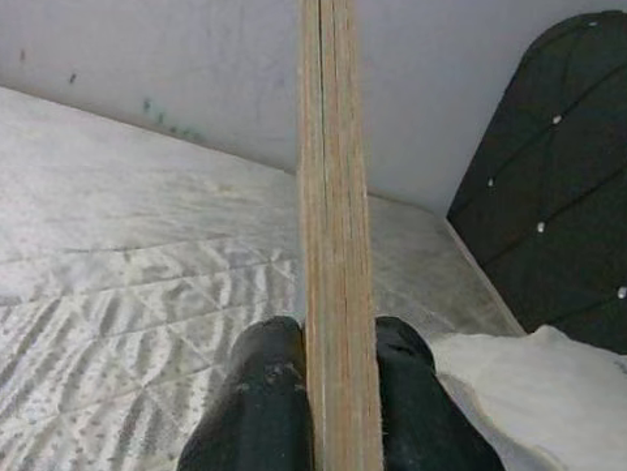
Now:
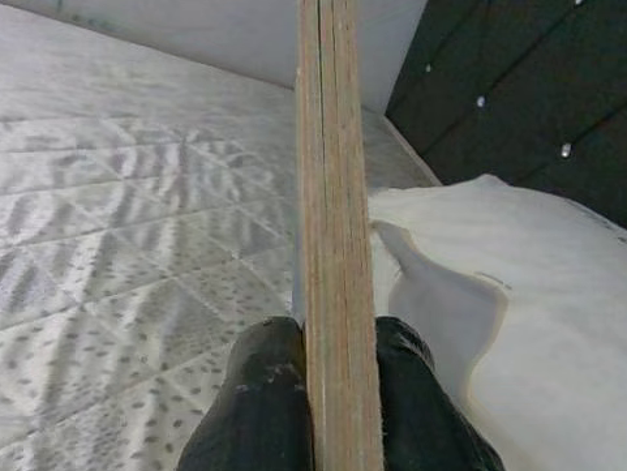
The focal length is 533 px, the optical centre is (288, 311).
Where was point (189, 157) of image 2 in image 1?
[274, 279]
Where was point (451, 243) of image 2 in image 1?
[514, 410]
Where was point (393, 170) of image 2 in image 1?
[455, 283]
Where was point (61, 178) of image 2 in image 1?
[173, 311]
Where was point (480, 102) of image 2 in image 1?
[540, 227]
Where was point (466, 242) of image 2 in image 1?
[527, 411]
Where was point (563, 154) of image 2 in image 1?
[620, 295]
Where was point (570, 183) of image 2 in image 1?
[625, 327]
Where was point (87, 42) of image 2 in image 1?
[184, 154]
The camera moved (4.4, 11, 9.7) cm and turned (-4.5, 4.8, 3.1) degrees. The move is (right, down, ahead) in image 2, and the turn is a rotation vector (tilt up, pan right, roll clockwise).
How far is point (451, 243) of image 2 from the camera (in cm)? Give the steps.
Match in image 1: (514, 410)
Lens distortion: small
Corrected for the turn = (514, 410) rotated by (4.5, -4.8, -3.1) degrees = (465, 354)
Parallax in y = 354 - 243 = 111 px
Pixels from centre = 354 - 311 = 43 px
Depth = (focal length × move down - pixels from centre × move ahead) / parallax = (533 × 11 - 43 × 9.7) / 111 = (5863 - 417.1) / 111 = 5445.9 / 111 = 49.1 cm
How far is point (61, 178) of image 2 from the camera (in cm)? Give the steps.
Match in image 1: (173, 311)
Lens distortion: small
Corrected for the turn = (173, 311) rotated by (4.5, -4.8, -3.1) degrees = (124, 276)
Parallax in y = 276 - 178 = 98 px
Pixels from centre = 276 - 311 = -35 px
Depth = (focal length × move down - pixels from centre × move ahead) / parallax = (533 × 11 - (-35) × 9.7) / 98 = (5863 - (-339.5)) / 98 = 6202.5 / 98 = 63.3 cm
